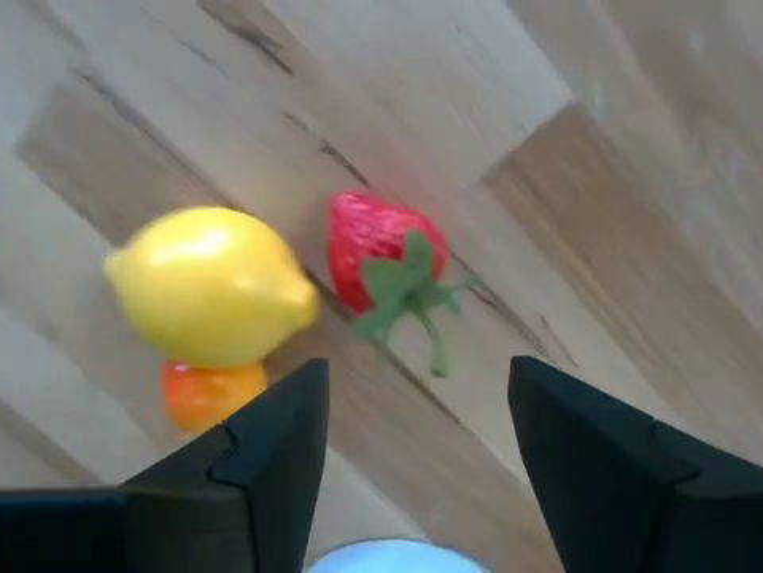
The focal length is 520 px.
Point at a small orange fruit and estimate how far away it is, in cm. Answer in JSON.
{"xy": [213, 392], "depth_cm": 14.9}
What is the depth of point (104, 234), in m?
0.166
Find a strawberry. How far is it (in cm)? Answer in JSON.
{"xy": [382, 253], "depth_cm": 12.2}
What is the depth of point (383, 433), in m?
0.181
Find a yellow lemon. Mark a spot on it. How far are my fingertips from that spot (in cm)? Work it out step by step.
Where the fingertips would meet: at (431, 377), depth ≈ 10.9 cm
Yellow lemon: at (212, 287), depth ≈ 12.7 cm
Ahead = object depth - fingertip depth = 12.7 - 10.9 = 1.8 cm
Right of the fingertips ≈ -5.2 cm
Down from the fingertips ≈ -1.9 cm
Total distance = sqrt(ahead^2 + right^2 + down^2) = sqrt(1.8^2 + (-5.2)^2 + (-1.9)^2) = 5.8 cm
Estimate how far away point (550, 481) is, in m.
0.087
